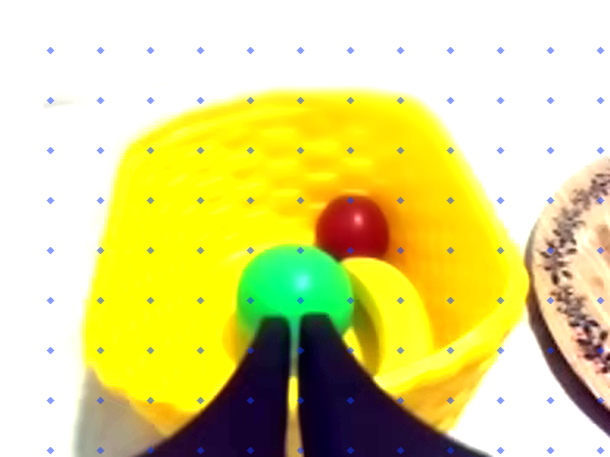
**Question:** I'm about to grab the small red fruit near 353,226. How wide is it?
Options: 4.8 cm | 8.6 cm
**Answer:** 4.8 cm

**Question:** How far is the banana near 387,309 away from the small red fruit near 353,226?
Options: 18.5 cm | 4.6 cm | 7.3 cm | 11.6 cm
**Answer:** 7.3 cm

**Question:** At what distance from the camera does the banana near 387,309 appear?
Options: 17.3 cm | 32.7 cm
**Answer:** 32.7 cm

